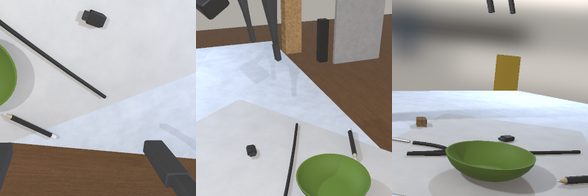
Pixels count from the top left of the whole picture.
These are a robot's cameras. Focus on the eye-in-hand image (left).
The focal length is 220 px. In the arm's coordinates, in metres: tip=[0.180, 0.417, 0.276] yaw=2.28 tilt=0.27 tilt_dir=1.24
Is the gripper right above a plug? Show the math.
Plug: pixel (94, 18)
Where the gripper would land: (41, 22)
Error right in the picture ≈ 0.079 m
Error up in the picture ≈ 0.006 m
Picture right, in the arm's axes = (cos(yaw), sin(yaw)) = (cos(2.28), sin(2.28)) = (-0.651, 0.759)
Picture up, in the arm's axes = (-sin(yaw), cos(yaw)) = (-0.759, -0.651)
Move = error right × picture right + error up × picture up = 0.079 × (-0.651, 0.759) + 0.006 × (-0.759, -0.651) = (-0.056, 0.056) m
Goal = tip + move = (0.180, 0.417) + (-0.056, 0.056) = (0.124, 0.473) m
Distance to move = √((-0.056)² + 0.056²) = 0.079 m
Lined up (within 0.02 m)? 0.079 ≥ 0.02, so no
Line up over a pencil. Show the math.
Pencil: pixel (31, 126)
Where the gripper would land: (41, 22)
Error right in the picture ≈ -0.032 m
Error up in the picture ≈ -0.193 m
Picture right, in the arm's axes = (cos(yaw), sin(yaw)) = (cos(2.28), sin(2.28)) = (-0.651, 0.759)
Picture up, in the arm's axes = (-sin(yaw), cos(yaw)) = (-0.759, -0.651)
Move = error right × picture right + error up × picture up = -0.032 × (-0.651, 0.759) + (-0.193) × (-0.759, -0.651) = (0.167, 0.101) m
Goal = tip + move = (0.180, 0.417) + (0.167, 0.101) = (0.347, 0.518) m
Distance to move = √(0.167² + 0.101²) = 0.195 m
Lined up already (within 0.02 m)? 0.195 ≥ 0.02, so no
